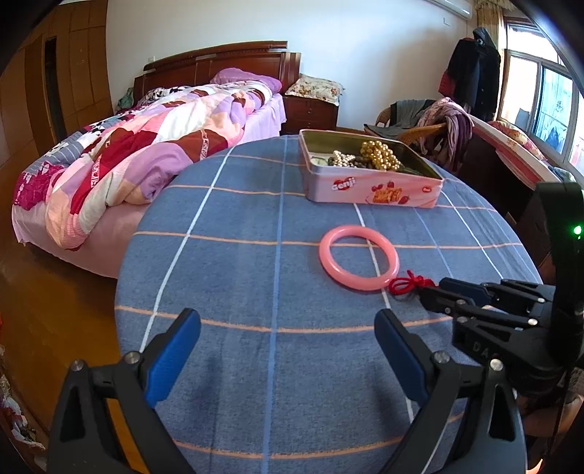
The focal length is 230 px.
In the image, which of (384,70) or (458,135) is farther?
(384,70)

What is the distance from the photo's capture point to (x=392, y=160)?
307 mm

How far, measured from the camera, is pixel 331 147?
357 millimetres

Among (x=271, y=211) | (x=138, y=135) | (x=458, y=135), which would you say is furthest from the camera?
(x=458, y=135)

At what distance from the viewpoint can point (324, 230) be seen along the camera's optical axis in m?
0.227

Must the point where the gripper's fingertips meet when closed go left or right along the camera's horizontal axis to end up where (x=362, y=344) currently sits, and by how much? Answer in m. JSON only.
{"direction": "right", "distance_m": 0.055}

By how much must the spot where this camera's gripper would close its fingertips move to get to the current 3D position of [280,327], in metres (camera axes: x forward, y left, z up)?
(0.020, 0.003, -0.021)

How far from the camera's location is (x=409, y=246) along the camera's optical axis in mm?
216

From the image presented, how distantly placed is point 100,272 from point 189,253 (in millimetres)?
858

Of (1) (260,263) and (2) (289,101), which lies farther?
(2) (289,101)

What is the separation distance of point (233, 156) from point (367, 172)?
0.205 m

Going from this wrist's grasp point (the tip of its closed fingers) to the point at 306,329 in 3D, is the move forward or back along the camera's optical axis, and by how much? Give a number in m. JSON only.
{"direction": "forward", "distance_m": 0.020}

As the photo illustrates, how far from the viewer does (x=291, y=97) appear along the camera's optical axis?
173.1 cm

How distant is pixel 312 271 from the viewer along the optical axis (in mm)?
190

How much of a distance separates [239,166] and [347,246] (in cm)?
19.9

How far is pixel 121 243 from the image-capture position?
1.774 ft

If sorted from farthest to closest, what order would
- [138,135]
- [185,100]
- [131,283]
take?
1. [185,100]
2. [138,135]
3. [131,283]

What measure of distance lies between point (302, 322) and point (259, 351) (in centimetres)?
3.8

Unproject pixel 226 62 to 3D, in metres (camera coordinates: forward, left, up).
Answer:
(1.627, 0.595, 1.900)

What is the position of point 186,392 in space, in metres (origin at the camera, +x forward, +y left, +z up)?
(0.106, 0.060, -0.088)

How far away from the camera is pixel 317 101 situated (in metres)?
1.728

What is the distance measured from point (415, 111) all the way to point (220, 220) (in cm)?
157.0

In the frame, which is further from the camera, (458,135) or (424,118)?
(424,118)

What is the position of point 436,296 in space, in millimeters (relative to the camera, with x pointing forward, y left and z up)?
(147, -122, -39)

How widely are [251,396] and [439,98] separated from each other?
2.971m

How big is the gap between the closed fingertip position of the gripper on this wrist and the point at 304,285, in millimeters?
51

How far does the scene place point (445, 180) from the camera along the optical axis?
13.16 inches
